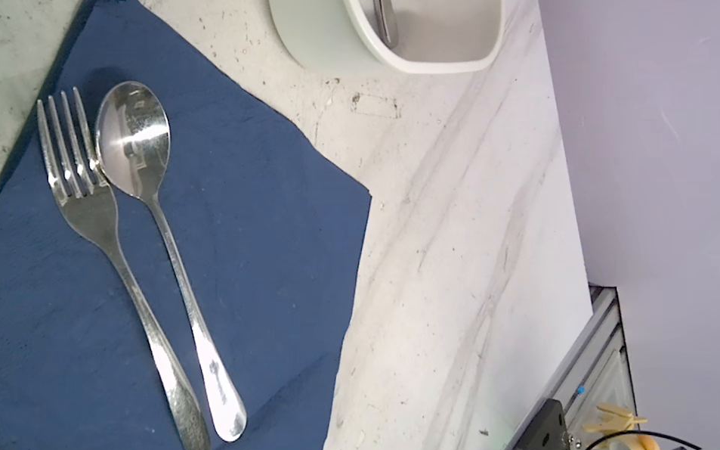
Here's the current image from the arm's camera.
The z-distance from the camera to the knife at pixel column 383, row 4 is 0.357 m.
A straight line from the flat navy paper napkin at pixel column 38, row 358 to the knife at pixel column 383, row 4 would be 0.295 m long.
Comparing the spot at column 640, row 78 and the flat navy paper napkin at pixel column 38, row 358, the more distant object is the spot at column 640, row 78.
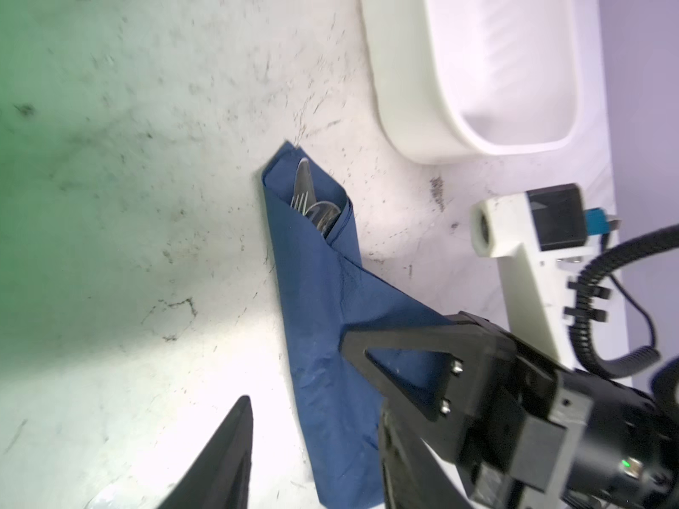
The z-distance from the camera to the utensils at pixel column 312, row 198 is 0.185 m.
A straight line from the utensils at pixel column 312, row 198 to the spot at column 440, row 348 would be 0.111 m long.
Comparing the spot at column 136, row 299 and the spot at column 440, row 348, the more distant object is the spot at column 440, row 348.
